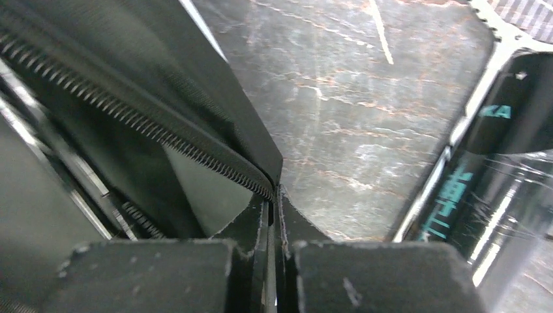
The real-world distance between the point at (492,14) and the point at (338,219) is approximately 18.8 centimeters.
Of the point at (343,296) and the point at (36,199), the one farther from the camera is the point at (36,199).
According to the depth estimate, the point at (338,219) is 22.9 centimeters from the camera.
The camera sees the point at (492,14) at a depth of 20.1 centimeters.
